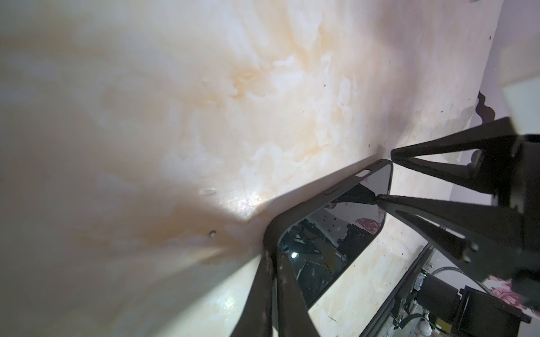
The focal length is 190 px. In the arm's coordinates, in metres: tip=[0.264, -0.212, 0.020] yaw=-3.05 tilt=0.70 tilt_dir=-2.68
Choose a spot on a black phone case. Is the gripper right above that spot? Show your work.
Black phone case: at (309, 204)
Spot straight below the gripper: (257, 255)
Gap right in the image ≈ 0.034 m
Gap up in the image ≈ 0.021 m
Image right, in the arm's axes = (cos(yaw), sin(yaw)) = (cos(-3.05), sin(-3.05)) = (-0.996, -0.091)
Image up, in the arm's axes = (-sin(yaw), cos(yaw)) = (0.091, -0.996)
Move = gap right × image right + gap up × image up = 0.034 × (-0.996, -0.091) + 0.021 × (0.091, -0.996) = (-0.032, -0.024) m
Target = tip + move = (0.264, -0.212) + (-0.032, -0.024) = (0.232, -0.236) m
Length of the move = √((-0.032)² + (-0.024)²) = 0.040 m
Lined up (within 0.02 m)? 0.040 ≥ 0.02, so no
